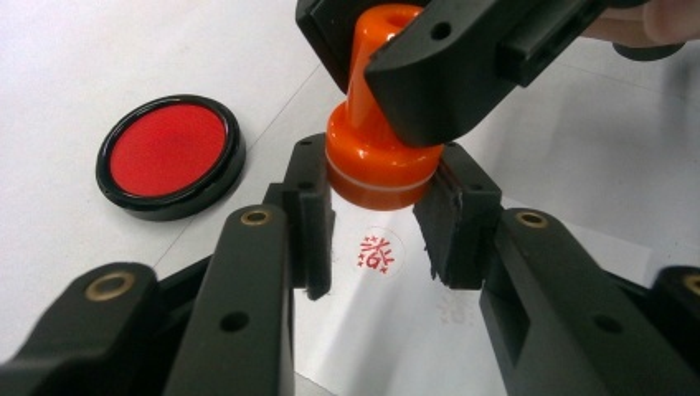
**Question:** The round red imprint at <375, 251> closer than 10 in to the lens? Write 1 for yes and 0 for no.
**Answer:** 1

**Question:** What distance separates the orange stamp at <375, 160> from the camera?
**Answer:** roughly 2.9 in

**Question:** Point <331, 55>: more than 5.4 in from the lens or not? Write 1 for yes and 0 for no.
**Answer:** 0

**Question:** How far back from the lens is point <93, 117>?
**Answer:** roughly 7.9 in

